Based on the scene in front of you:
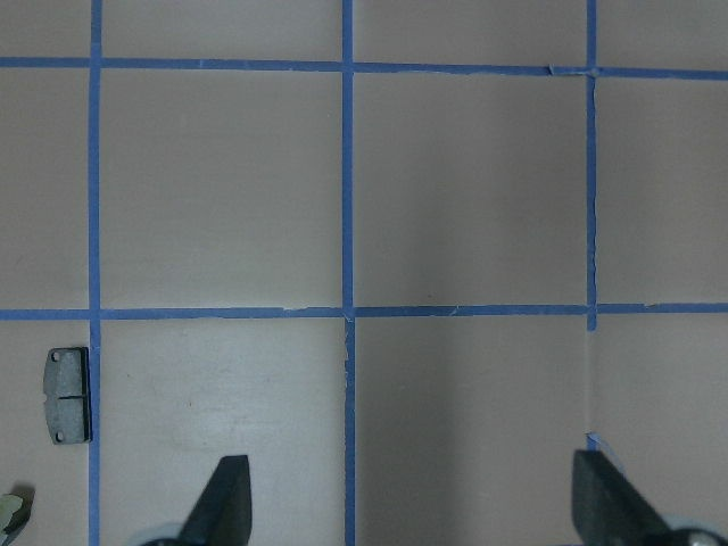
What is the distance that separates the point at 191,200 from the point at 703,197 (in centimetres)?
50.9

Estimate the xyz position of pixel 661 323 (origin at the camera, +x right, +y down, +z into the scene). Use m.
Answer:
(0.296, 0.049, 0.530)

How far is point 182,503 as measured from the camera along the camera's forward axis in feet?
1.634

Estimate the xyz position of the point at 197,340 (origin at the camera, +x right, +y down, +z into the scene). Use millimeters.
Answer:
(-161, 62, 501)

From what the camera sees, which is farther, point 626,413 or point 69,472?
point 626,413

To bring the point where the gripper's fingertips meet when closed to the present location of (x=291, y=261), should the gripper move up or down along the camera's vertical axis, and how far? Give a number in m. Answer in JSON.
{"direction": "up", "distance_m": 0.071}

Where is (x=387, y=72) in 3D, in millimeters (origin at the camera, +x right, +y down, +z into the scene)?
(20, -198, 515)

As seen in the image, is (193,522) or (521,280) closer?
(193,522)

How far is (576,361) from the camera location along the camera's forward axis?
0.524 meters

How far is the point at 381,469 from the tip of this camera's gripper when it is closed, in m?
0.373

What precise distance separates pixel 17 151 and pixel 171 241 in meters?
0.165

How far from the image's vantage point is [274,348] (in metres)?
0.505

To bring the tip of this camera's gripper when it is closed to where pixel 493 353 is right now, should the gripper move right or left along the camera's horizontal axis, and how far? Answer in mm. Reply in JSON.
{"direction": "right", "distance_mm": 111}

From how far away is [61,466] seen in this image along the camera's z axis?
0.491m

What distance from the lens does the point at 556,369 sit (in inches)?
20.57

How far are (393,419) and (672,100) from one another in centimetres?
42.6

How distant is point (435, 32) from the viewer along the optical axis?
0.518 metres

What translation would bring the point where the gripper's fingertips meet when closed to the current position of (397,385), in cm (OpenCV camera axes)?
(1.7, 4.9, 35.2)

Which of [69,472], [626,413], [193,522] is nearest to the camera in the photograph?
[193,522]

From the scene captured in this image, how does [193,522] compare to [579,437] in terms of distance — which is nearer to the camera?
[193,522]

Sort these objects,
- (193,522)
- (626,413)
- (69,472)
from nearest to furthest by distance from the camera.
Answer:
(193,522) < (69,472) < (626,413)

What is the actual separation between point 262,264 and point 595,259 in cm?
32.9

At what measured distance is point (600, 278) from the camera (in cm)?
52.6

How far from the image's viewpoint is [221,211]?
504 millimetres

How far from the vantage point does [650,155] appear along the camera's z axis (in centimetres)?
53.1

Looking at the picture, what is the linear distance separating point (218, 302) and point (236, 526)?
0.389 meters

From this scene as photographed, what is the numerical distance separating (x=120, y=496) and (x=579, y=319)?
47.4 cm
